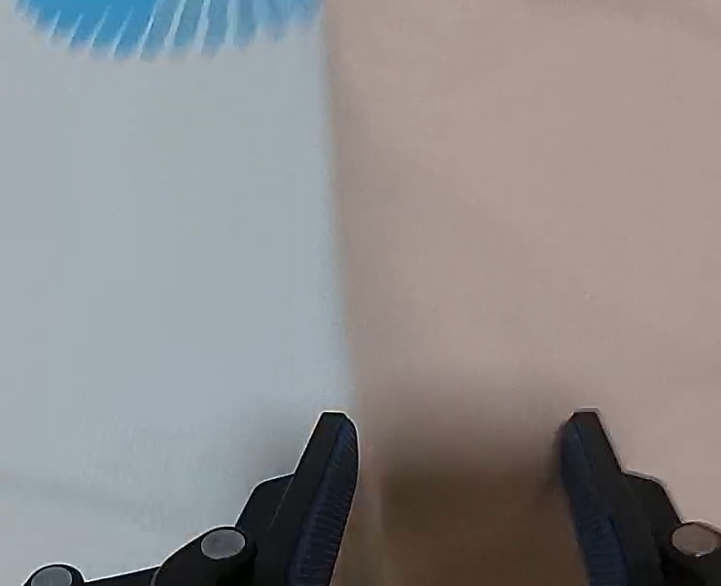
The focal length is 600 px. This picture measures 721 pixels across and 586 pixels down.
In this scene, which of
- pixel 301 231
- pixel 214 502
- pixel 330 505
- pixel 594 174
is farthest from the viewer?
pixel 301 231

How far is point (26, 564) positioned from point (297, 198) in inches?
6.61

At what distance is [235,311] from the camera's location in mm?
203

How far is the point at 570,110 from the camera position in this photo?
6.39 inches

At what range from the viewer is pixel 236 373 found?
0.643 feet

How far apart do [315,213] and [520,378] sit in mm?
107

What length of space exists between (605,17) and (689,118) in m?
0.044

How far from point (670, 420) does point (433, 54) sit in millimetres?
122

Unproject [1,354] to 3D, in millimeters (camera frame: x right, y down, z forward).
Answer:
(-137, 23, 196)

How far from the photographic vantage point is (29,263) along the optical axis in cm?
20.7

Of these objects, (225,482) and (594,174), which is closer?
(594,174)

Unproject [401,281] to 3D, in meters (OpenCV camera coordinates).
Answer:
(0.010, -0.003, 0.150)

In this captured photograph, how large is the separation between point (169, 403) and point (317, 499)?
0.379 ft

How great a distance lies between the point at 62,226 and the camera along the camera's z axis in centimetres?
21.2

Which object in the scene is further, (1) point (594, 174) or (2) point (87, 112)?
(2) point (87, 112)

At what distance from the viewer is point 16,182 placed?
0.713 ft

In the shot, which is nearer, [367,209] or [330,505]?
[330,505]

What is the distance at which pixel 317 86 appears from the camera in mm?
234

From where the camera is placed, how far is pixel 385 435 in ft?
0.453

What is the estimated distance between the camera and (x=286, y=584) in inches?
3.01

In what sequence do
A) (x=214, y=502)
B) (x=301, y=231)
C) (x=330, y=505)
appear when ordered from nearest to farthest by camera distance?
(x=330, y=505) → (x=214, y=502) → (x=301, y=231)

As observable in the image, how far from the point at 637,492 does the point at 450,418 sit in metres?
0.055

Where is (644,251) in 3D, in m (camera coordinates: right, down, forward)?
(0.077, -0.011, 0.150)
